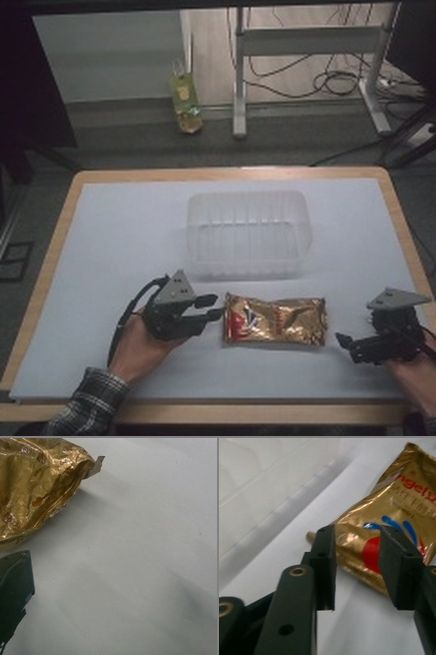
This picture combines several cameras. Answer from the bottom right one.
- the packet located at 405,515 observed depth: 162 mm
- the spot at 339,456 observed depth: 267 mm
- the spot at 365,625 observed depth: 138 mm
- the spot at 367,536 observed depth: 151 mm
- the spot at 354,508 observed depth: 167 mm
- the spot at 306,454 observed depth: 195 mm
